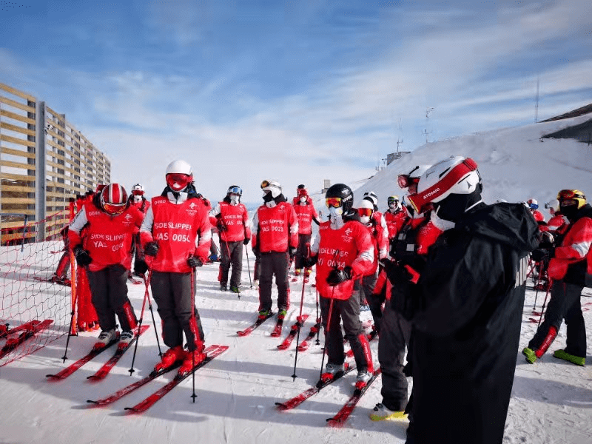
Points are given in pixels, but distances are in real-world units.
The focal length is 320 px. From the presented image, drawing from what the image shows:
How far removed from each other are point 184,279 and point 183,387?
1.32 meters

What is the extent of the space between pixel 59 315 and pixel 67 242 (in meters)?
1.43

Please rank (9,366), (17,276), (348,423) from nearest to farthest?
(348,423) → (9,366) → (17,276)

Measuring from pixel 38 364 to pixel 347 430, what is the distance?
13.8 ft

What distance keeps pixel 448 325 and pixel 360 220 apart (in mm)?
2547

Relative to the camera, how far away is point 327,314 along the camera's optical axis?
161 inches

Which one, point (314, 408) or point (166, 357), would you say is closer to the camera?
point (314, 408)

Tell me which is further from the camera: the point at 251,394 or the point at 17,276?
the point at 17,276

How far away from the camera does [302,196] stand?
10445 mm

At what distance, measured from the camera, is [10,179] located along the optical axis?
11.5 metres

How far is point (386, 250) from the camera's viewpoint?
17.8 feet

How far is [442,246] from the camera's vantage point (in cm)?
174

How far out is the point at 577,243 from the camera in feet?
13.9

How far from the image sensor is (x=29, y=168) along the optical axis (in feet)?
39.5

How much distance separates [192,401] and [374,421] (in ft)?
6.56

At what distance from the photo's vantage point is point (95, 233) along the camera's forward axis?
186 inches

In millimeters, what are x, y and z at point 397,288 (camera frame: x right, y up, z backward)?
(576, -375, -1807)

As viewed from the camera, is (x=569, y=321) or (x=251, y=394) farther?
(x=569, y=321)

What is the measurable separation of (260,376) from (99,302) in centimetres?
271

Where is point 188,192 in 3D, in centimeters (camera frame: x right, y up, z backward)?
(-149, 41, -442)

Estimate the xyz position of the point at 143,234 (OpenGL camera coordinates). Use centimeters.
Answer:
(-203, -17, -425)

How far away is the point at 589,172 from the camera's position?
24.4 meters

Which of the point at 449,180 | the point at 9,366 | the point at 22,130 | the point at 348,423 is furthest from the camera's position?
the point at 22,130
